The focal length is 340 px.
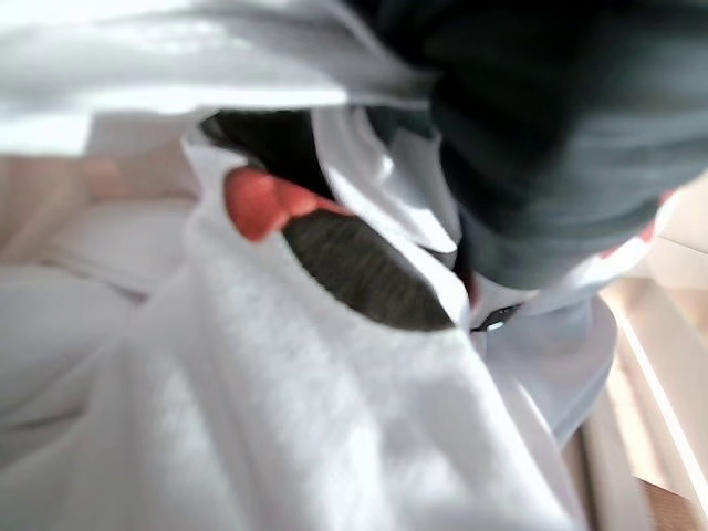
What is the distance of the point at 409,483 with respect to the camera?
0.08 m

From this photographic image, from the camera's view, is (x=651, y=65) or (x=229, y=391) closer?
(x=651, y=65)

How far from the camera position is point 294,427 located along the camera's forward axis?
79 millimetres

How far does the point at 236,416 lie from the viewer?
3.26 inches

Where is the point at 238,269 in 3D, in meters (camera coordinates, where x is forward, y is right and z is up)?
(0.090, -0.032, 0.004)

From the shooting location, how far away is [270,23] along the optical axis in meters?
0.06

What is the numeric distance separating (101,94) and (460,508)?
113 mm

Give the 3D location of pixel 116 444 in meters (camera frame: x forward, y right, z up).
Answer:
(0.089, -0.063, -0.041)

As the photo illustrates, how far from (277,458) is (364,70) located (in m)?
0.08

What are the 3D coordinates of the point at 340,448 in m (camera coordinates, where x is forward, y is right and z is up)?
(0.078, -0.005, -0.037)

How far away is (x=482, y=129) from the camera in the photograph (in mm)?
64

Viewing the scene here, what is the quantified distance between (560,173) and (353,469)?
7.3 cm

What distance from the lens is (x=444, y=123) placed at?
6.8 cm

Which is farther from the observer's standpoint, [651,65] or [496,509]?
[496,509]

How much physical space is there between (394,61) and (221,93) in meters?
0.03

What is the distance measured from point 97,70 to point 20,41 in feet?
0.04

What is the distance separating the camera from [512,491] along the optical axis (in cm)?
7.7

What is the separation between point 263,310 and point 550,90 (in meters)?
0.07

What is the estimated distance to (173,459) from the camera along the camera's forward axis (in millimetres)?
80

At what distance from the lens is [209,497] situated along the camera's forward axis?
7.8 cm
